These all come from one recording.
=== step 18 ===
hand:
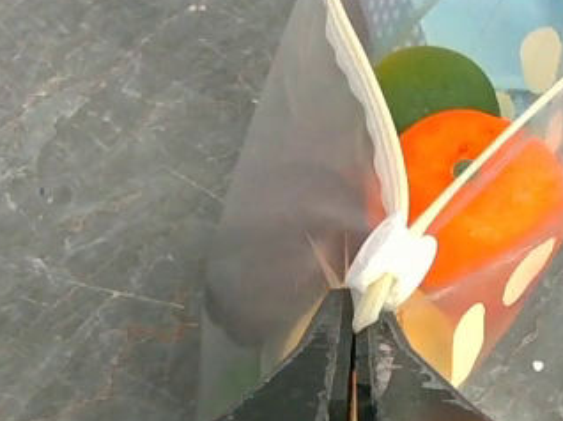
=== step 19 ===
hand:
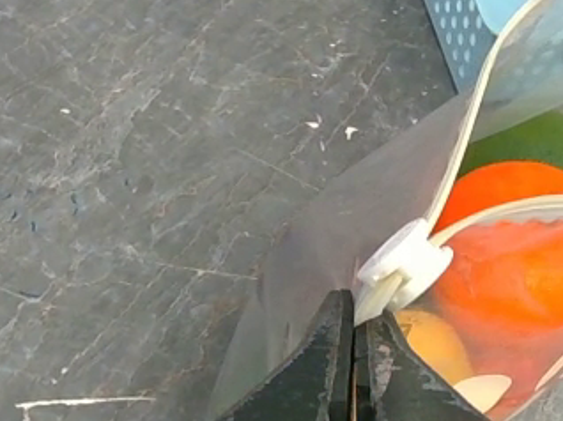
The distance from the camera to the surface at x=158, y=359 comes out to 38.5 centimeters.
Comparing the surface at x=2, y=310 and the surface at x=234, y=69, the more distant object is the surface at x=234, y=69.
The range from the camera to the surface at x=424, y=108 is 47.4 centimeters.
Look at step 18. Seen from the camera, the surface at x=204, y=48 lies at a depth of 48.7 centimeters.
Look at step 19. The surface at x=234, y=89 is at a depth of 47.5 centimeters.
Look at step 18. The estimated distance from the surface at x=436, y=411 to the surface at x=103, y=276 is 32.3 centimeters.
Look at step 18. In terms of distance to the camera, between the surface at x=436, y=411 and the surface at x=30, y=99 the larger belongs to the surface at x=30, y=99.
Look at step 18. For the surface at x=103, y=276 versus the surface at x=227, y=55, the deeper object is the surface at x=227, y=55.
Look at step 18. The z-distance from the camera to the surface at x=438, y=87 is 27.6 centimeters.
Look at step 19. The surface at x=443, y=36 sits 48.7 centimeters from the camera.
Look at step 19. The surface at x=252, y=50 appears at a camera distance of 49.1 centimeters.
